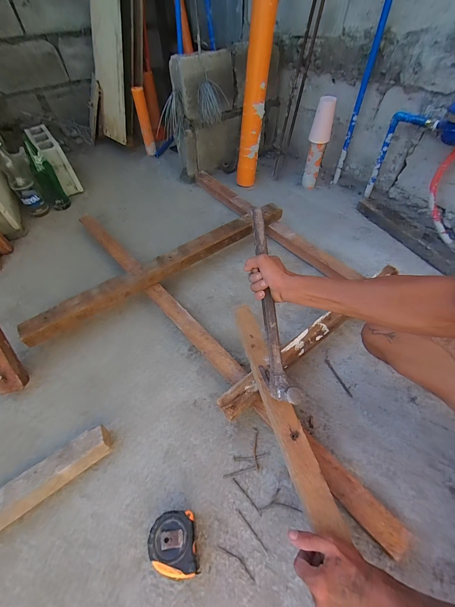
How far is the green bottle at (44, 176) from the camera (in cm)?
105.7
